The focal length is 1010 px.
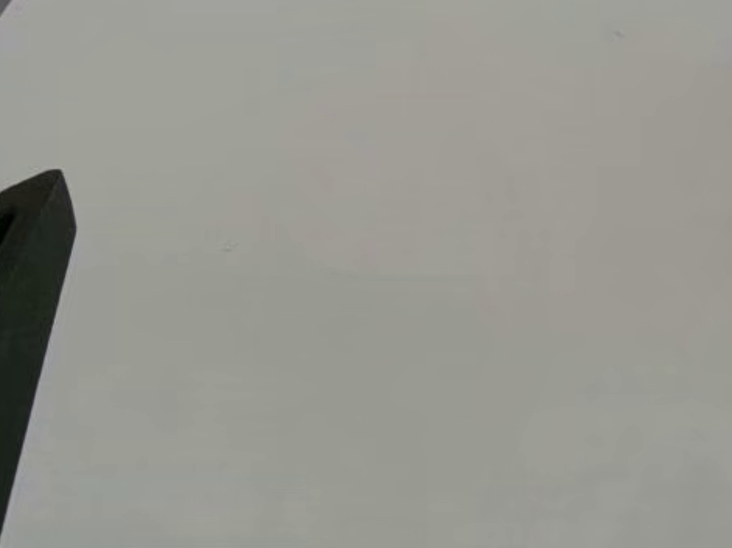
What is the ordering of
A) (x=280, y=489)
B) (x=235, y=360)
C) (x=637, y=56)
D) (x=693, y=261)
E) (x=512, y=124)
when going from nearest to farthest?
(x=280, y=489) < (x=235, y=360) < (x=693, y=261) < (x=512, y=124) < (x=637, y=56)

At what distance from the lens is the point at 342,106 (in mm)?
507

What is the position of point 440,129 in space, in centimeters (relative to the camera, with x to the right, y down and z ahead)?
(3.7, -7.2, 49.5)

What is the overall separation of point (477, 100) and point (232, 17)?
0.502 ft

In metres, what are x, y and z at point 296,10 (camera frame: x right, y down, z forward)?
(-0.040, -0.153, 0.576)

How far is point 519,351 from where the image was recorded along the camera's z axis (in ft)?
1.275

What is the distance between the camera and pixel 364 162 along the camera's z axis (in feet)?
1.550

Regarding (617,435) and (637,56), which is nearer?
(617,435)

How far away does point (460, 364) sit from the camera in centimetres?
38.3

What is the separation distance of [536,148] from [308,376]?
183mm

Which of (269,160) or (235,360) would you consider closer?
(235,360)

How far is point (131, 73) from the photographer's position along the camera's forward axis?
0.520 metres

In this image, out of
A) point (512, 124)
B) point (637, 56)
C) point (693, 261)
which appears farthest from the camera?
point (637, 56)

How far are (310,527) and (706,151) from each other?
0.288m

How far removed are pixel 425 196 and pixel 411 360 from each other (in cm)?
10.0

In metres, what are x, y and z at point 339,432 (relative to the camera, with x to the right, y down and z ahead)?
(-0.009, 0.056, 0.357)

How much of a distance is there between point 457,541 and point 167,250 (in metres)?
0.177

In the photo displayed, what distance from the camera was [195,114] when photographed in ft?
1.629

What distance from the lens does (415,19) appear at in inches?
22.67

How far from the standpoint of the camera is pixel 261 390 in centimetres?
37.1

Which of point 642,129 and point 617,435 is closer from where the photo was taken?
point 617,435

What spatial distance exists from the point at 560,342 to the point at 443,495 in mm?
88

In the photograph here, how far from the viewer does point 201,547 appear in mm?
322
